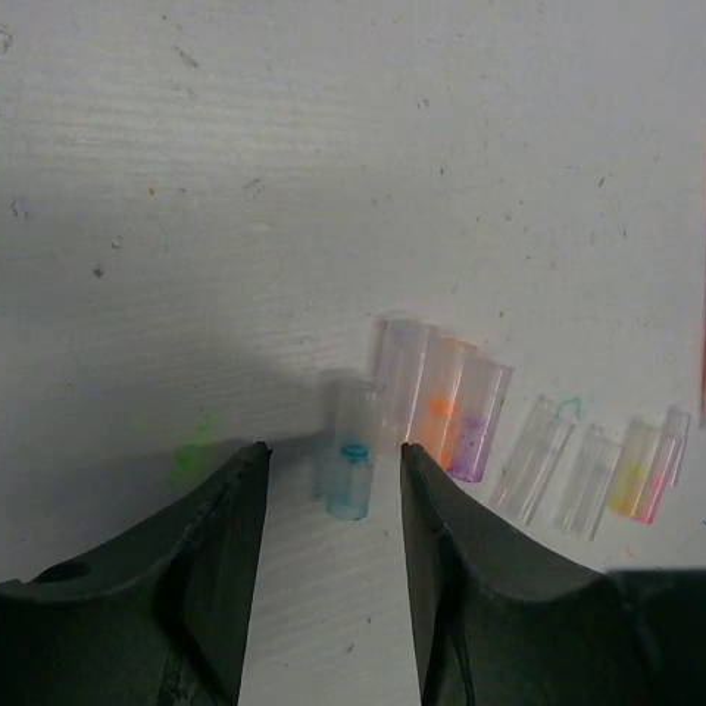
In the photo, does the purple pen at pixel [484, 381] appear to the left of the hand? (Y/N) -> N.
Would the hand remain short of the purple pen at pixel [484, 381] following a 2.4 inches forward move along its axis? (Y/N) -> N.
